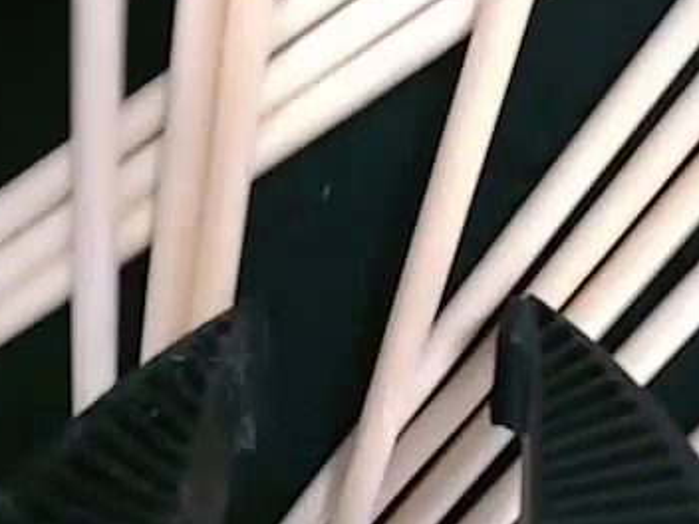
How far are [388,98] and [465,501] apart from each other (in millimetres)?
64

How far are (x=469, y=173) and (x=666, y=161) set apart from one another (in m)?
0.026

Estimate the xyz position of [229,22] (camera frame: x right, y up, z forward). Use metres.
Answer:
(-0.015, 0.030, 0.111)

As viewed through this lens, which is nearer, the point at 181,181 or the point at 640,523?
the point at 640,523

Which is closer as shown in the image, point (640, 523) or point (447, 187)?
point (640, 523)

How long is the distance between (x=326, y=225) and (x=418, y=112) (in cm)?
2.0

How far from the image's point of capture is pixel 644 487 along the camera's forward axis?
0.312ft

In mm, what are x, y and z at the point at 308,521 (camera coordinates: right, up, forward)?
(-6, -40, 142)

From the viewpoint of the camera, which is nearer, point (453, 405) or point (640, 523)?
point (640, 523)

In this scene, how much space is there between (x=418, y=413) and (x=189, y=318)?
0.037m

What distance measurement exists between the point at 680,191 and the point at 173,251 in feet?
0.225

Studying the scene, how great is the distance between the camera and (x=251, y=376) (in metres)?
0.126

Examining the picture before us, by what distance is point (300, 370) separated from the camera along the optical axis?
0.134 metres

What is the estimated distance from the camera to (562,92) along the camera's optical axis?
0.119 metres

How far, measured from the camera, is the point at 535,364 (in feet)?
0.364

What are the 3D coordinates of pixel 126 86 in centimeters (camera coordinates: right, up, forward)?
(-3.0, 2.3, 11.8)

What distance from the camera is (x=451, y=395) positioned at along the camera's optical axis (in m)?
0.134

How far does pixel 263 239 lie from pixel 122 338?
0.085 ft

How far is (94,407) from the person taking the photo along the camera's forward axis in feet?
0.348

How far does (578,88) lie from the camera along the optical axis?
119 mm

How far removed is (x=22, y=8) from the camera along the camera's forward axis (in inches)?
4.51
